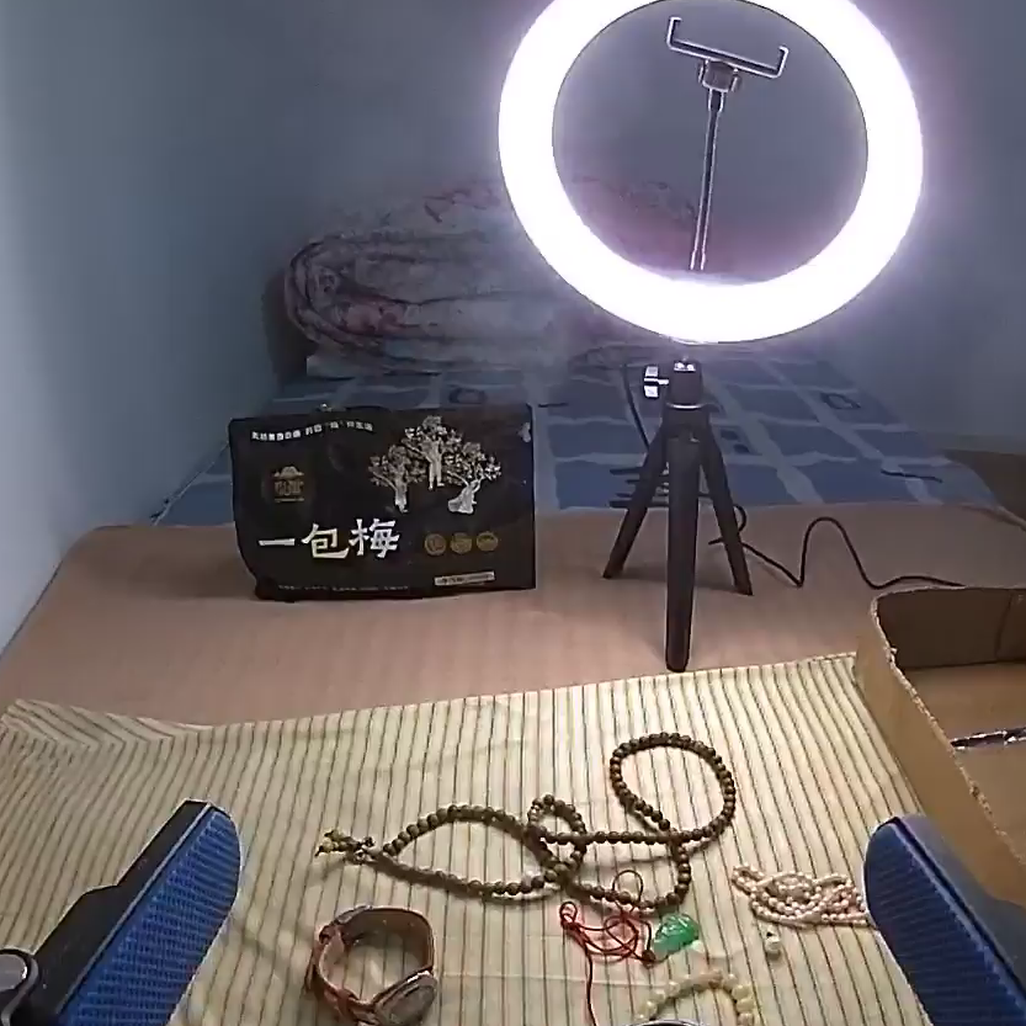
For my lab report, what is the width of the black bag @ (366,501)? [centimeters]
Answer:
approximately 14.8 cm
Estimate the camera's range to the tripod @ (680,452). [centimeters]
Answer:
approximately 50.5 cm
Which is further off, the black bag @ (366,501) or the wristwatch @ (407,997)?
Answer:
the black bag
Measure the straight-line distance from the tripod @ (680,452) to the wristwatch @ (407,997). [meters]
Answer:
approximately 0.377 m
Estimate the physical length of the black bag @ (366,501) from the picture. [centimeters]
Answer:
approximately 23.6 cm
